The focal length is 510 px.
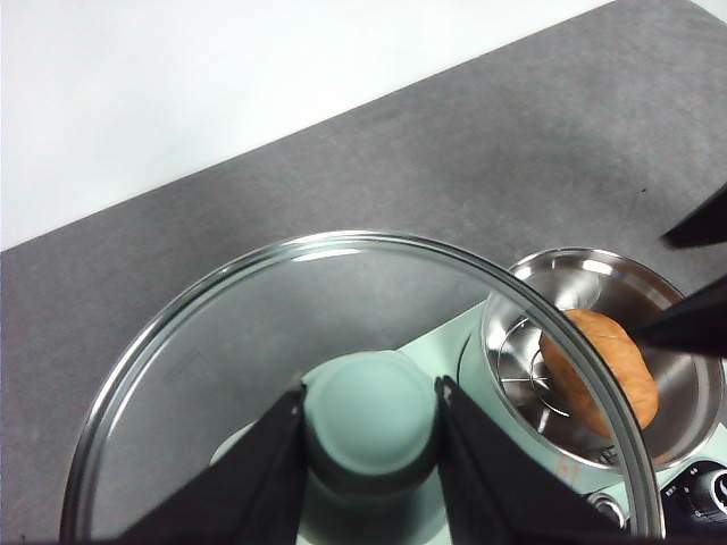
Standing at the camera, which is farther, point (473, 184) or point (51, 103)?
point (473, 184)

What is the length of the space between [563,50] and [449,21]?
0.644 feet

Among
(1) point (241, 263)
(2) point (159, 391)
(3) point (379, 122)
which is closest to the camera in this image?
(1) point (241, 263)

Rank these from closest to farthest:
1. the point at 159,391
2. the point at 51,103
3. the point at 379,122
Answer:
the point at 159,391 < the point at 51,103 < the point at 379,122

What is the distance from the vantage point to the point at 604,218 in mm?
576

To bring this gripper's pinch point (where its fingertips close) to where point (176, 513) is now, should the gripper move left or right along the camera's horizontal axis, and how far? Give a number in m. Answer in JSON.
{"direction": "left", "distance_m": 0.028}

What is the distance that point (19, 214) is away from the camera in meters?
0.498

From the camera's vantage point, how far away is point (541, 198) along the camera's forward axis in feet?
1.925

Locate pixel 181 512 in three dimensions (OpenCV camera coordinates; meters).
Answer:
(-0.027, 0.034, 0.072)

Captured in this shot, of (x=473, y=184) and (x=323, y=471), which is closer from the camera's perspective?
(x=323, y=471)

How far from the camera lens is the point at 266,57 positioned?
524 mm

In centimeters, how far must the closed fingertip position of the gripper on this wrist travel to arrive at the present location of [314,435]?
2.6

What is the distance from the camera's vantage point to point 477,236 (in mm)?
555

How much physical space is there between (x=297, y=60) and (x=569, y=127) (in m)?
0.344

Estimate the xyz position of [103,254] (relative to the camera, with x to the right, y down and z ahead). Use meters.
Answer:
(-0.269, -0.018, 0.520)

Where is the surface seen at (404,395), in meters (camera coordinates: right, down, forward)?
(0.007, 0.025, 0.105)

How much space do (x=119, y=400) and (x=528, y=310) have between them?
12.6 centimetres

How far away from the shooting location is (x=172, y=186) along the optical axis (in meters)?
0.570

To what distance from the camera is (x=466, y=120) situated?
2.120 ft

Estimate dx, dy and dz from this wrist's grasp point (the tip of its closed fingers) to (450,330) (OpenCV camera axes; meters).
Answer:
(0.067, 0.021, 0.323)

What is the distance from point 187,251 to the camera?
527 millimetres

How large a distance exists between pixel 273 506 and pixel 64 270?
0.508m

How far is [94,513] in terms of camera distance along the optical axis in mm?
135

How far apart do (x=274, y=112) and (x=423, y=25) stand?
207mm

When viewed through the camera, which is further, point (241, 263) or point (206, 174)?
point (206, 174)

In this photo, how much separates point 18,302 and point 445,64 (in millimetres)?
568

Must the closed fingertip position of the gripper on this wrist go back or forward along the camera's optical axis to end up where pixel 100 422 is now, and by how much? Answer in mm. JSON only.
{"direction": "forward", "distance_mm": 19}
